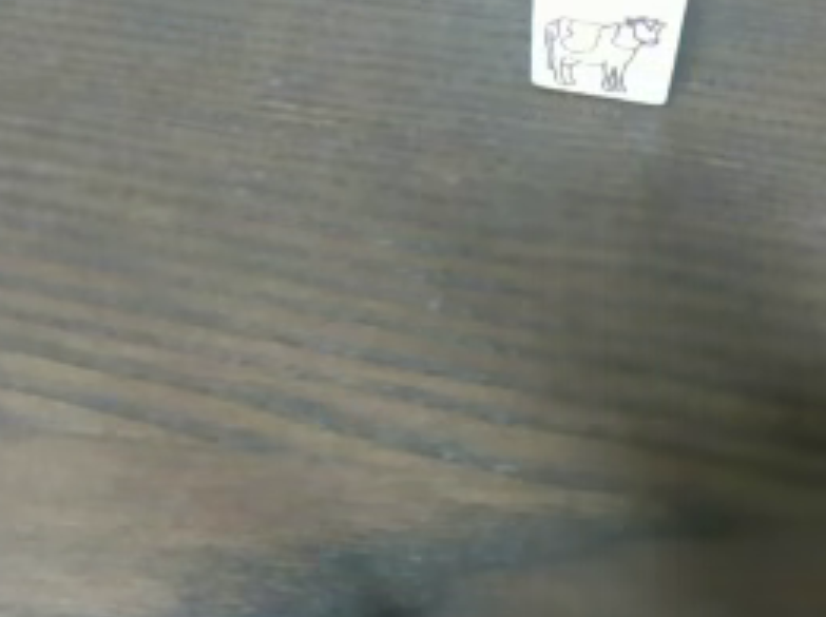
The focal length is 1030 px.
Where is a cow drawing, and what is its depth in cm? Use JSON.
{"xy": [580, 42], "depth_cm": 21.4}
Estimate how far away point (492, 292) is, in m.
0.207
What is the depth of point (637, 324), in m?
0.205
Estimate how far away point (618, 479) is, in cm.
19.2
